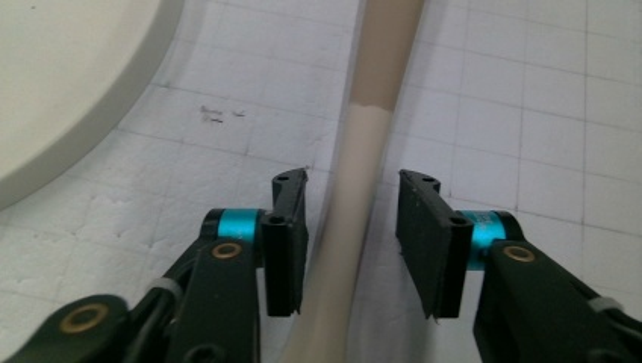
the handle at [356, 188] observed depth - 10.8 cm
the point at [529, 183] distance from viewpoint - 11.7 cm
sensor-to-point at [494, 185] distance - 11.6 cm
deeper of the point at [159, 292] and the point at [93, 241] - the point at [93, 241]
depth at the point at [467, 303] - 10.0 cm
